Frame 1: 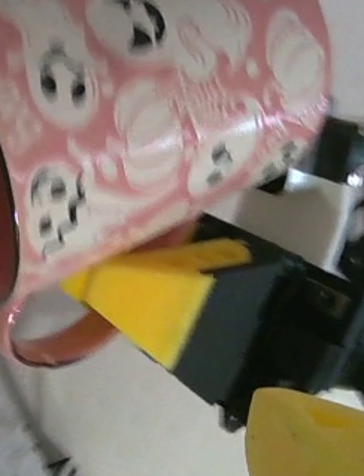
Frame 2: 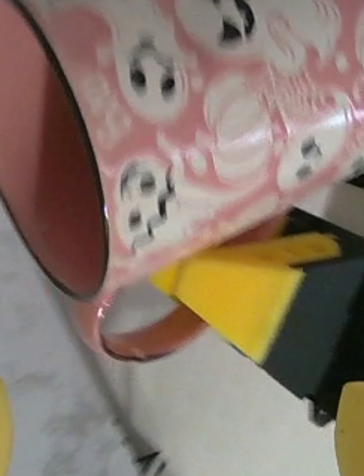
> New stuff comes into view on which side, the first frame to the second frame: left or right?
left
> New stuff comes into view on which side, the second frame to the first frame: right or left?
right
